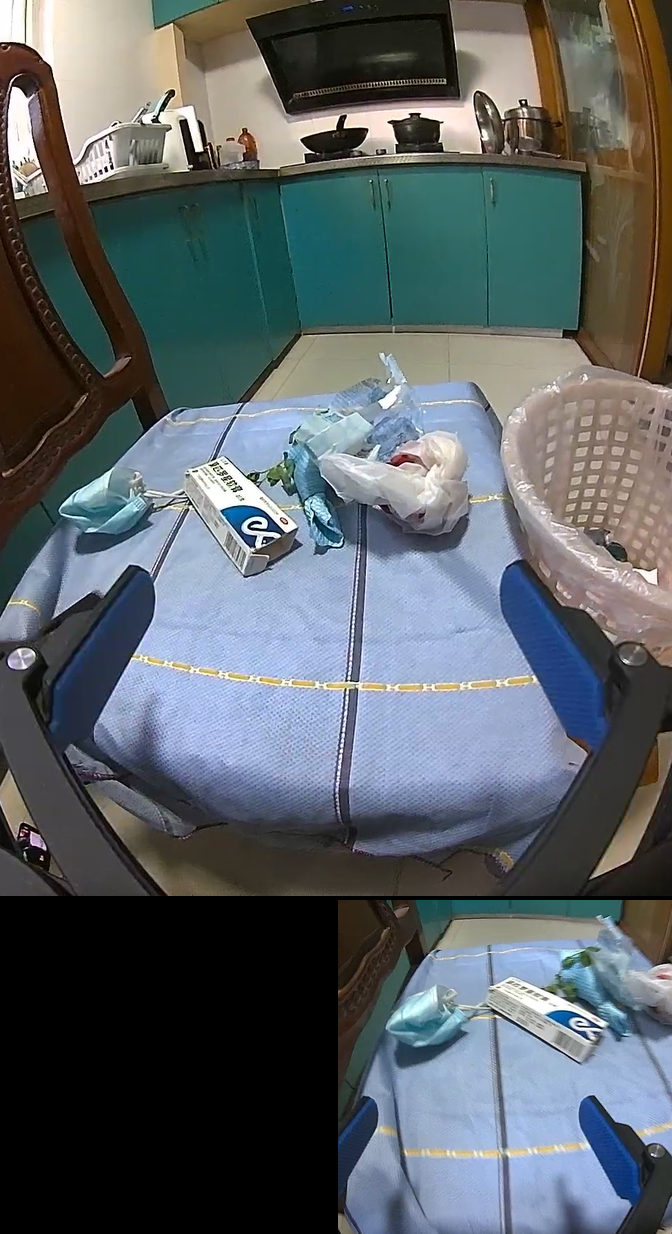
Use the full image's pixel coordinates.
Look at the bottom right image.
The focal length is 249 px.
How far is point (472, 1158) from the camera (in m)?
0.172
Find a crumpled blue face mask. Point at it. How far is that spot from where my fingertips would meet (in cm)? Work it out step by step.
Where the fingertips would meet: pixel (475, 1094), depth ≈ 13.1 cm
Crumpled blue face mask: pixel (427, 1019), depth ≈ 23.5 cm
Forward = object depth − fingertip depth = 23.5 − 13.1 = 10.4 cm
Right of the fingertips ≈ -4.7 cm
Down from the fingertips ≈ -4.5 cm
Distance = √(forward² + right² + down²) = √(10.4² + (-4.7)² + (-4.5)²) = 12.3 cm
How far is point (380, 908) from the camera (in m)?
0.256
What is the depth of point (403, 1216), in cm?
12.6
